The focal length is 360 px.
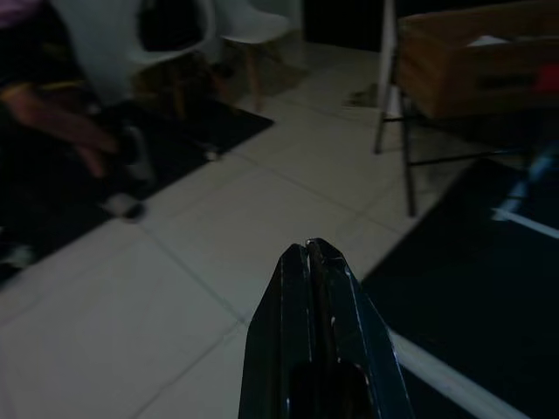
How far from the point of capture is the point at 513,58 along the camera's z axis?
2.817 feet

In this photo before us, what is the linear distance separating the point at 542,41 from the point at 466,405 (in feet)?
2.791

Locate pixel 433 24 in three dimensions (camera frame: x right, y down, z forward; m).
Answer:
(0.443, -0.548, 1.043)

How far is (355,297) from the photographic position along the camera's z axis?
7.7cm

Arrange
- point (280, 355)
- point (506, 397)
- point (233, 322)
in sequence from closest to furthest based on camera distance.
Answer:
point (280, 355), point (506, 397), point (233, 322)

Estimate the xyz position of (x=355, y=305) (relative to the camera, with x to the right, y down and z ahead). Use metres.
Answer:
(0.015, 0.020, 0.075)

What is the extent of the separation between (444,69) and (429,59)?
60 mm

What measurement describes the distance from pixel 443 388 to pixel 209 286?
2.270ft

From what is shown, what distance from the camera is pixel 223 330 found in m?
1.008

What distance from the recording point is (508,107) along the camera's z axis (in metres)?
0.930

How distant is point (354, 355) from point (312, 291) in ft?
0.065

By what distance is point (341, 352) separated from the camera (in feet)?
0.210

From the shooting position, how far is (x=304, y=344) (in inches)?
2.63

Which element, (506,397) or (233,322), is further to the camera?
(233,322)

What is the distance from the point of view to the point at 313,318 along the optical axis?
2.94 inches

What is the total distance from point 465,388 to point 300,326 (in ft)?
2.951

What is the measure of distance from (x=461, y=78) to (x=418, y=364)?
0.694 m

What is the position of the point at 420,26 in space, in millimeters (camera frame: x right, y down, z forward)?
(405, -540, 1043)

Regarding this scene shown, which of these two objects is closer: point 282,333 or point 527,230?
point 282,333

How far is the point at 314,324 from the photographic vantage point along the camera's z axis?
0.242 feet

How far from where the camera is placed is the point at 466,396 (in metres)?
0.773

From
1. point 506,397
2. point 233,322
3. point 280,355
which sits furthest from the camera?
point 233,322

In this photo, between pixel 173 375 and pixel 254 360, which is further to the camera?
pixel 173 375
